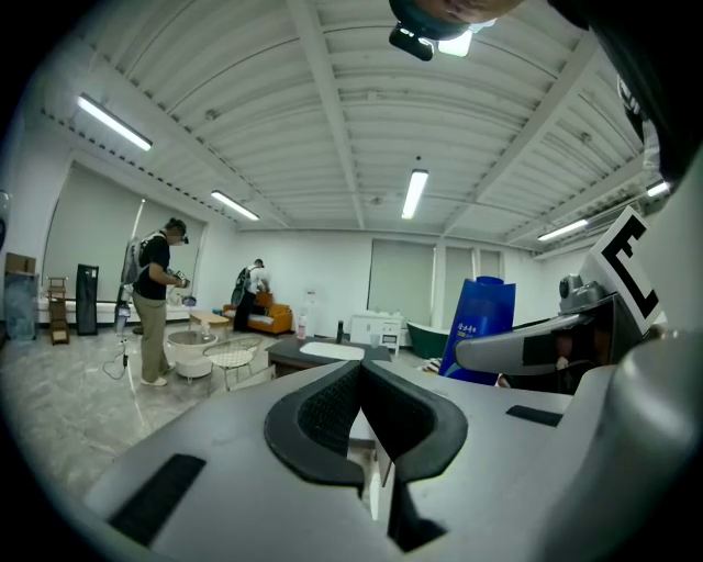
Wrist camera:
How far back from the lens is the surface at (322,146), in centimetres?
Depth: 168.4 centimetres.
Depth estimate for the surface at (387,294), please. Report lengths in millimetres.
It's roughly 3716 millimetres from the lens.
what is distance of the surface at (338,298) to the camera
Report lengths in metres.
It's 3.778 metres away.
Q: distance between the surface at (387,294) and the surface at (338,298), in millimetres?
Approximately 1108 millimetres.
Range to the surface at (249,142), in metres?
Somewhere near 1.518 metres.
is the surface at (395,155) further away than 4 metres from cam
No.
